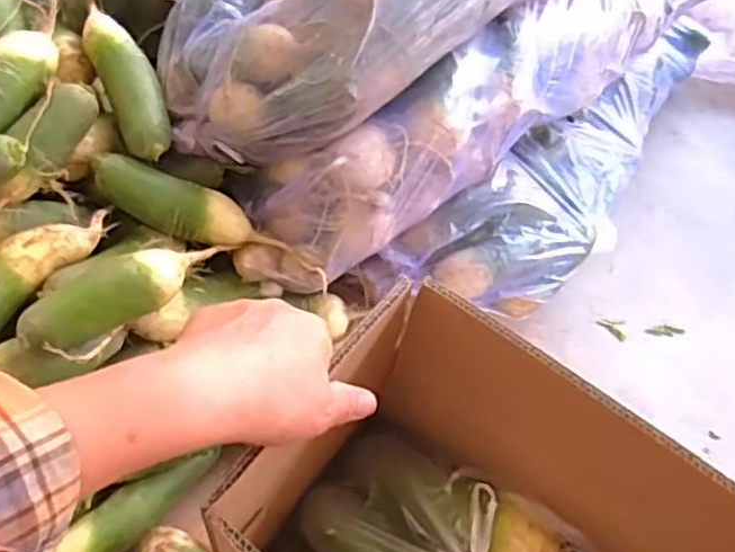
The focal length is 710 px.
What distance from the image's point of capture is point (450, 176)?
0.767 metres

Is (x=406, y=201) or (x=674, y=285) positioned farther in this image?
(x=674, y=285)

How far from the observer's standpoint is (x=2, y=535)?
24.6cm

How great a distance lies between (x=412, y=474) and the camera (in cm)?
55.3

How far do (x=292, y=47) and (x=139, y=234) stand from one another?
0.260 m

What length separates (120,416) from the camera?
0.287 metres

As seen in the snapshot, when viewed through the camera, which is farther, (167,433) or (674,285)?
(674,285)

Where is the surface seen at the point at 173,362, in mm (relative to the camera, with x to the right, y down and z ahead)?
(-87, 38, 315)

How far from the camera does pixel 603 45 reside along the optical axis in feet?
2.937

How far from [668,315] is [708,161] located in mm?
360

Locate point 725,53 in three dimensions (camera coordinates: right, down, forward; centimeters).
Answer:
(63.2, -39.6, 125.8)

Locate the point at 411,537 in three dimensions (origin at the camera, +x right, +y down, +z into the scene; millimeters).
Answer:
(29, 179, 513)

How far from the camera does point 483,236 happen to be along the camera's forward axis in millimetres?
884

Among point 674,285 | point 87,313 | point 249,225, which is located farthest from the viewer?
point 674,285

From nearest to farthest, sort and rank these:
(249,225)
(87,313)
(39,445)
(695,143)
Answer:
(39,445), (87,313), (249,225), (695,143)

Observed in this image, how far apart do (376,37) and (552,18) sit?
0.930ft

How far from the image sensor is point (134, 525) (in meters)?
0.712

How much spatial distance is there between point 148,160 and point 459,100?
1.123ft

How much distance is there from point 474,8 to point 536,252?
12.11 inches

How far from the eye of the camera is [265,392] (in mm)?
331

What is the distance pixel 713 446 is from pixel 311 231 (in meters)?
0.553

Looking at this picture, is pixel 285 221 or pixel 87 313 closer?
pixel 87 313

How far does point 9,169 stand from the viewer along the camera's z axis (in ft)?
2.049
